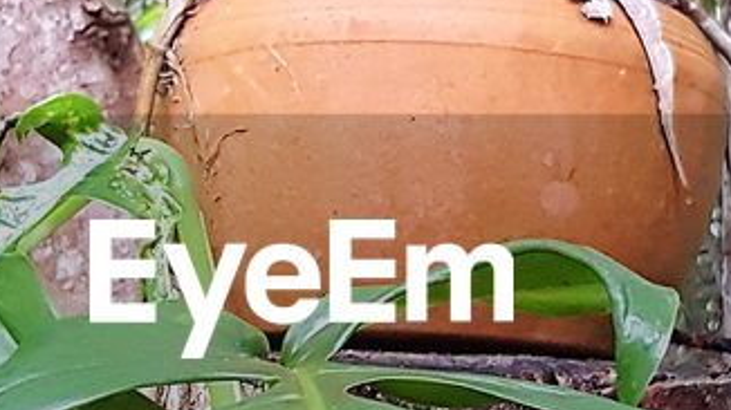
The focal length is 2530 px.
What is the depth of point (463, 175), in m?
1.104
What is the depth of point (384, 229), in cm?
110.8
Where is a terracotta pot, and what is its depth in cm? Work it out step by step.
Position in the image: (447, 124)
Endpoints: (176, 77), (716, 164)
Size in the image = sqrt((716 - 176)**2 + (164 - 77)**2) = 547 px
Actual size ~ 24.0 cm
Distance = focal length * actual size / size in the image = 2530 * 24.0 / 547 = 111.0 cm
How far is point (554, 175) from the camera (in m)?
1.111
